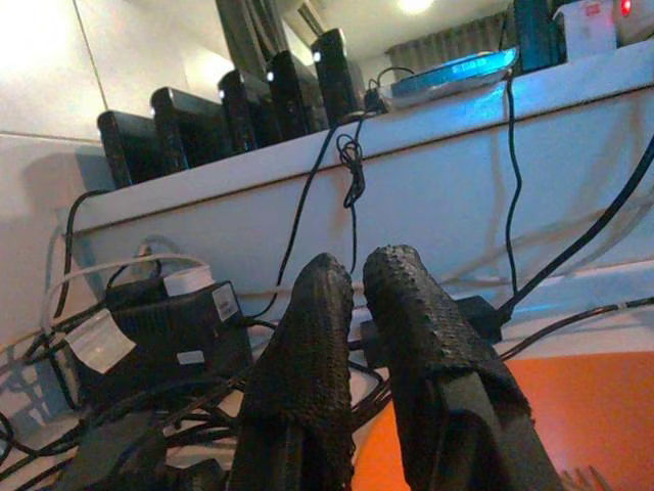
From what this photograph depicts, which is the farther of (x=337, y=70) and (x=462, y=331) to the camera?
(x=337, y=70)

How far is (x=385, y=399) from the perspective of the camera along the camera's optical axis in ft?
1.046

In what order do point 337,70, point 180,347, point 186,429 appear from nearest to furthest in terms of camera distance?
point 186,429, point 180,347, point 337,70

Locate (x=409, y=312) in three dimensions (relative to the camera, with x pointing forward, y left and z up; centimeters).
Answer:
(7.4, -1.4, -1.2)

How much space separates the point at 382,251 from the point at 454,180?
324 mm

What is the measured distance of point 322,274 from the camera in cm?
9.2

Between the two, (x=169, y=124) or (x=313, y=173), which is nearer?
(x=313, y=173)

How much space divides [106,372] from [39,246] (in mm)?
198

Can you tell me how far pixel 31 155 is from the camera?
497mm

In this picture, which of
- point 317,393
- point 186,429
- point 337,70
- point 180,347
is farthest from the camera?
point 337,70

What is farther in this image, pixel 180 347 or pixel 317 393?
pixel 180 347

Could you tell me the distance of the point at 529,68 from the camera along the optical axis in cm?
42.2

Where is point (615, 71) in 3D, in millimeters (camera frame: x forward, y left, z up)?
(350, -242, 149)

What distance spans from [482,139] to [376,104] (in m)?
0.107

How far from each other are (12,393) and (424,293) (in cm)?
51.0

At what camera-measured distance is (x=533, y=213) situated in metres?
0.386

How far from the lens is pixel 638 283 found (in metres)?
0.391

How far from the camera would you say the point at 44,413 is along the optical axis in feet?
1.448

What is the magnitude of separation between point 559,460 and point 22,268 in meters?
0.529

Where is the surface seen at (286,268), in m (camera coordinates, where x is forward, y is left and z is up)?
(0.465, 0.051, -0.027)

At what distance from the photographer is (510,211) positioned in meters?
0.377

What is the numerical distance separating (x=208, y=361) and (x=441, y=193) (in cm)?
27.6

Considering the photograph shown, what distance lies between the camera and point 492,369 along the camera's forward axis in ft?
0.204
